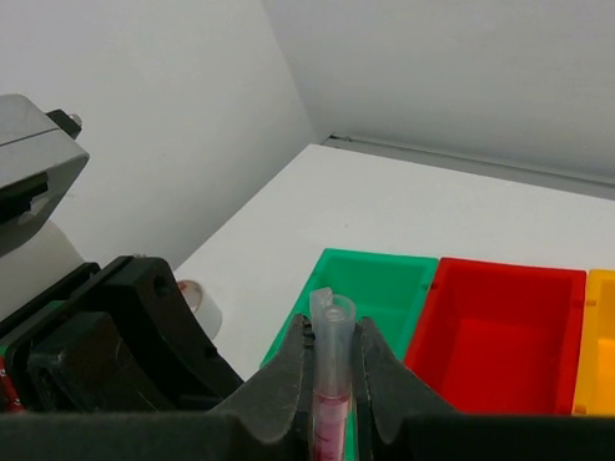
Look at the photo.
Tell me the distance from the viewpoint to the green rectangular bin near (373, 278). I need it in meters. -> ~0.482 meters
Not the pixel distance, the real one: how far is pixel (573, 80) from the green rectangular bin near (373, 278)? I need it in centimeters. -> ~32.2 centimeters
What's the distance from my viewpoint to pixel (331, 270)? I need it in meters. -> ~0.493 meters
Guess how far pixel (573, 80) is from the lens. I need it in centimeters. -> ~53.4 centimeters
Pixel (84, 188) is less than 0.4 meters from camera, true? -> no
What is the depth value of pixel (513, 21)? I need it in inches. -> ~21.3 inches
